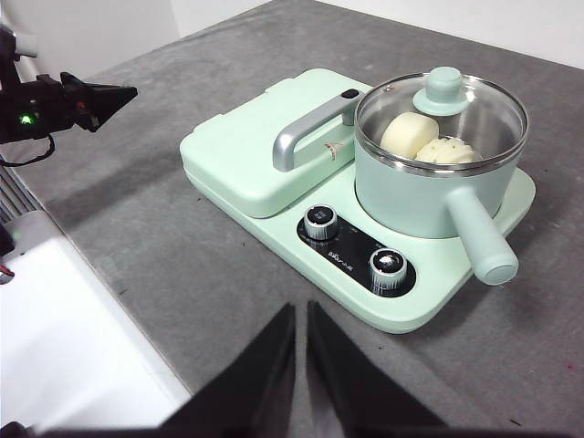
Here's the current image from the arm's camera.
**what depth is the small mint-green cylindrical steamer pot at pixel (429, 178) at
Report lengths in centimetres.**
Depth: 35.0 cm.

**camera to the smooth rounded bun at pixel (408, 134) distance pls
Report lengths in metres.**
The smooth rounded bun at pixel (408, 134) sits about 0.411 m away.

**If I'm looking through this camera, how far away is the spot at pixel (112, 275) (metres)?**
It's 0.476 m away.

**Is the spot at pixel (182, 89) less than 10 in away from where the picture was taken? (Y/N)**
N

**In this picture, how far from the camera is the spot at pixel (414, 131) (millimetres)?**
I'd estimate 409 mm.

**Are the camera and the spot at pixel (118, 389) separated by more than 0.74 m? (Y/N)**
N

